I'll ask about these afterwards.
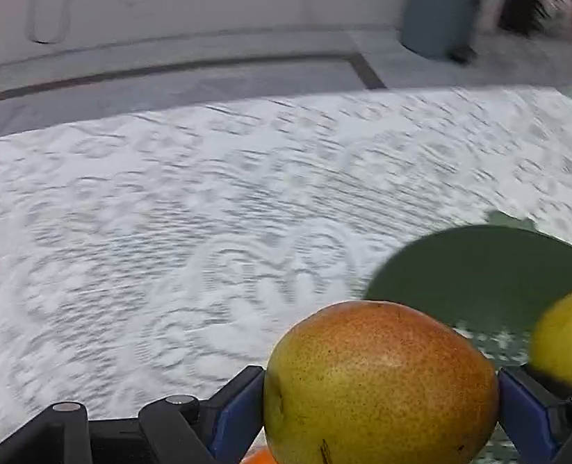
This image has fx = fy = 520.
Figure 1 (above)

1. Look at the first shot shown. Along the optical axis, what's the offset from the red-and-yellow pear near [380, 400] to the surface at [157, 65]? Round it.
135 centimeters
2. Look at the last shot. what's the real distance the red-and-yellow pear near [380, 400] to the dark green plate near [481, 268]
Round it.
22 centimeters
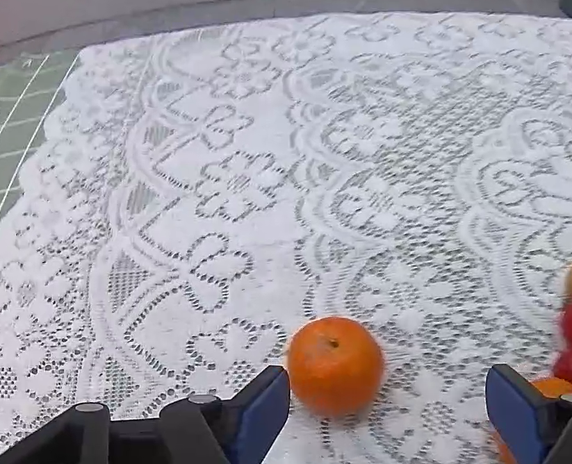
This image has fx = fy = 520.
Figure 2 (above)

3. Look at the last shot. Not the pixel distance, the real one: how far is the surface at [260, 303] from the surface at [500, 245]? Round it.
14 centimeters
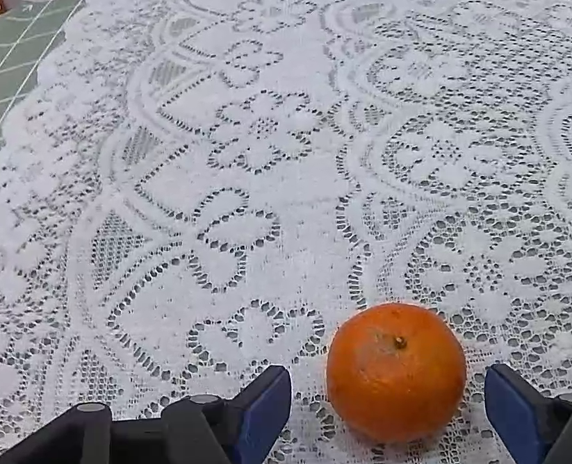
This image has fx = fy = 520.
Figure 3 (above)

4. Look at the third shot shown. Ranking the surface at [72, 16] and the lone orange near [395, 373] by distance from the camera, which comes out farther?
the surface at [72, 16]
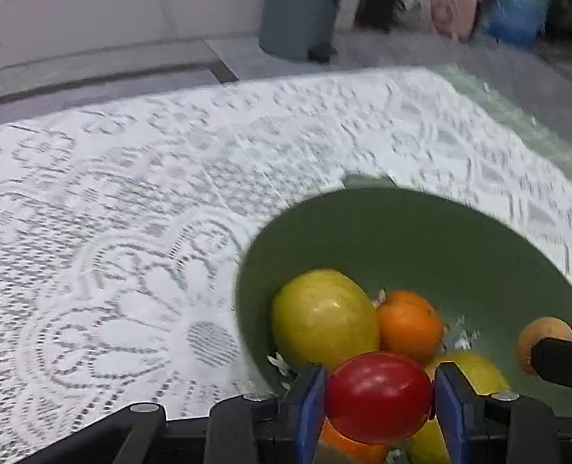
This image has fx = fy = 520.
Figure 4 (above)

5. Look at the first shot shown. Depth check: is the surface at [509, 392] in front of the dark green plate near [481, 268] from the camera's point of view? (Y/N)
Y
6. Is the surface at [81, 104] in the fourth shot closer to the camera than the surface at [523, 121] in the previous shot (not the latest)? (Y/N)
N
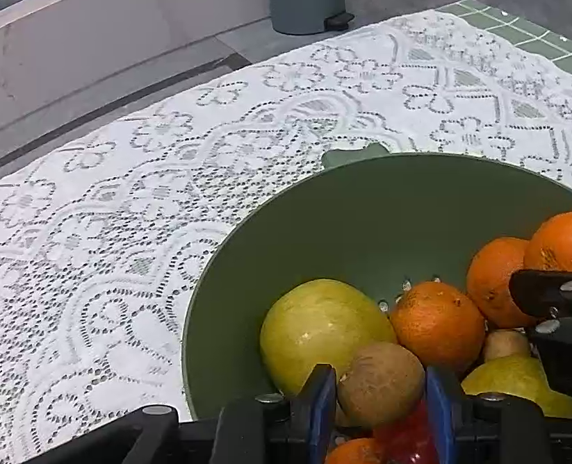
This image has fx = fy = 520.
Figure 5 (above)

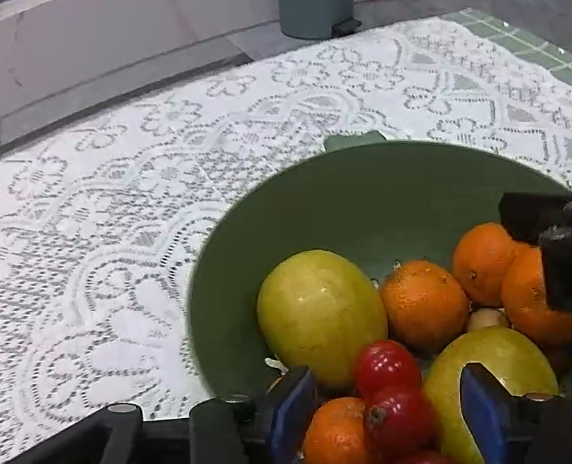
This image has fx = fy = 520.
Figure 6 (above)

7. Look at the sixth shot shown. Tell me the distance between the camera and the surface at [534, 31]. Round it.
161 centimeters
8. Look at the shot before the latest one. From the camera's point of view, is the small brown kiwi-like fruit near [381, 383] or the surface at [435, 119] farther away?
the surface at [435, 119]
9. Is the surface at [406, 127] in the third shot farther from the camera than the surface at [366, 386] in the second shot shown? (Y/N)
Y
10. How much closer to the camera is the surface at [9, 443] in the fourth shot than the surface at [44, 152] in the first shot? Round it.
23 centimeters
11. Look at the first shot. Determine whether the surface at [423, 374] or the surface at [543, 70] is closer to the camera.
the surface at [423, 374]
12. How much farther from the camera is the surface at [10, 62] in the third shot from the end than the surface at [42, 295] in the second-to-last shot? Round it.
107 centimeters
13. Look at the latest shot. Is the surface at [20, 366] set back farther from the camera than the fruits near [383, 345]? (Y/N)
Y
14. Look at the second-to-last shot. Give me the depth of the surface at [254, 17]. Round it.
166 centimeters
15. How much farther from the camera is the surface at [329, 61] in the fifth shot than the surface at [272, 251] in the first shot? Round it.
12 centimeters
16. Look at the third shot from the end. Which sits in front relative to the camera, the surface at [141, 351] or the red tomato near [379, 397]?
the red tomato near [379, 397]
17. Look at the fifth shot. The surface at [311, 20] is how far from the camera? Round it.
155 centimeters
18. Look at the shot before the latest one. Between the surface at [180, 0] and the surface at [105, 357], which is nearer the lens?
the surface at [105, 357]
